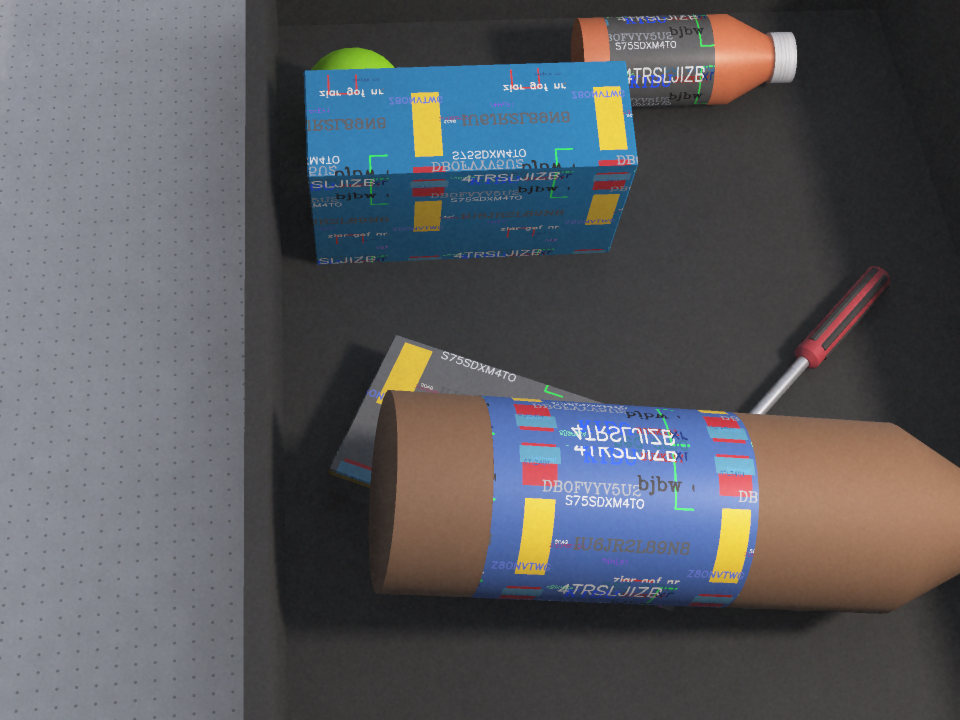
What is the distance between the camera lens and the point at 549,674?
0.703m

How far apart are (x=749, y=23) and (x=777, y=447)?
1.292ft

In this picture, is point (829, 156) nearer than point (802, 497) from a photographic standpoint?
No

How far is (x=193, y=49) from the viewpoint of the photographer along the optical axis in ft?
3.030

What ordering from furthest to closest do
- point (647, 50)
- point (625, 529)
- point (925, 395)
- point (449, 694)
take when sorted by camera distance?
point (647, 50) > point (925, 395) > point (449, 694) > point (625, 529)

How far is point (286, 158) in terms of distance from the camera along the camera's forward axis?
2.866 ft

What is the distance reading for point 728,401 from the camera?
0.792 meters

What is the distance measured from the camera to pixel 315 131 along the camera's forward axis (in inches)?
29.22

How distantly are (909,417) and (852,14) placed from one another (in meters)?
0.303

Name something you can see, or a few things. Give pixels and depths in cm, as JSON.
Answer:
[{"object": "bottle", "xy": [686, 56], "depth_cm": 86.8}]

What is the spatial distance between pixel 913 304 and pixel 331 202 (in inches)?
12.87

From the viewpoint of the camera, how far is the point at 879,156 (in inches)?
35.18

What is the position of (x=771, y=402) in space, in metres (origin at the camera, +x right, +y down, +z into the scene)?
(0.151, 0.022, 0.781)

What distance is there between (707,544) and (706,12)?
44.0cm

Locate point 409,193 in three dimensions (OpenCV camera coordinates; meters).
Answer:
(-0.036, -0.084, 0.758)

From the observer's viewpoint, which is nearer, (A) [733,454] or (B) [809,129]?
(A) [733,454]

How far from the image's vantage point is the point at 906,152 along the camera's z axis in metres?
0.896

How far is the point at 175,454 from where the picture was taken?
764 millimetres
